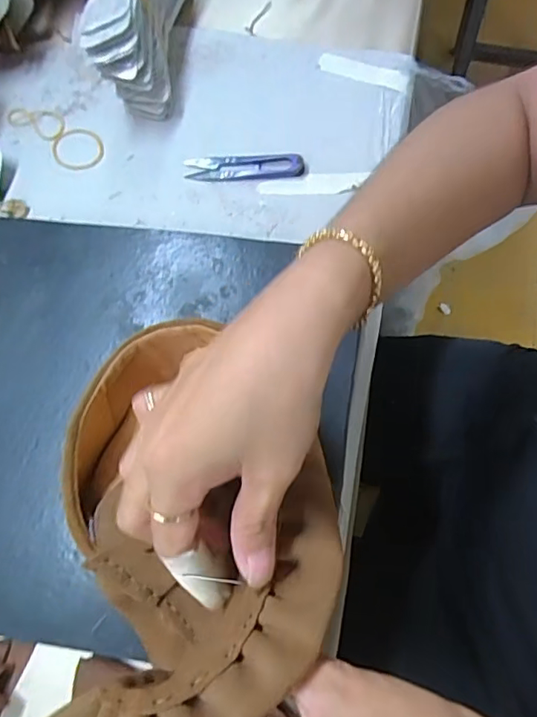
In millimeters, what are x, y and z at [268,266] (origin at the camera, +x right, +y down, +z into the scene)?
(2, -71, 415)

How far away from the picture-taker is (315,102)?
1.571ft

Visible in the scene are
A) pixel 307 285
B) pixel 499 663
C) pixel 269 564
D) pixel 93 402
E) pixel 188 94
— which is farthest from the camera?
pixel 188 94

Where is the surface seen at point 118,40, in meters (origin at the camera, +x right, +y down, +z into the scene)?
(-0.113, -0.246, 0.438)

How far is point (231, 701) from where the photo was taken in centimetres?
20.2

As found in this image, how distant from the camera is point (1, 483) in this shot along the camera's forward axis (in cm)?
38.6

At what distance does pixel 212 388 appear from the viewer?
0.199 meters

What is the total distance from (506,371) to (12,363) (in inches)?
16.92

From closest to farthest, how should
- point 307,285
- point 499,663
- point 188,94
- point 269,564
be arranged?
point 307,285, point 269,564, point 499,663, point 188,94

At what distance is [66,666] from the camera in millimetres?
360

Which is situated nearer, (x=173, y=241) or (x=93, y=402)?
(x=93, y=402)

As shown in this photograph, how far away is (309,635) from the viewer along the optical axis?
217 mm

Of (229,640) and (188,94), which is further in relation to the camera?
(188,94)

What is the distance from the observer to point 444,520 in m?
0.475

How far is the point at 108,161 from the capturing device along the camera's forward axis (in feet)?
1.606

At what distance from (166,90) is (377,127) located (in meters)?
0.187

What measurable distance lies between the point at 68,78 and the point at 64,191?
0.125 metres

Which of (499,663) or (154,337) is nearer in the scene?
(154,337)

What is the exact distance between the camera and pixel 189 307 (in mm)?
408

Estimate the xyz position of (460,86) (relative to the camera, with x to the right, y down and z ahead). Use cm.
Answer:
(19.0, -26.4, 50.6)

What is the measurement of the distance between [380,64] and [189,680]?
0.502 metres

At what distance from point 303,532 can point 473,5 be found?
1.224 meters

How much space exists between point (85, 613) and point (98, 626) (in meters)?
0.013
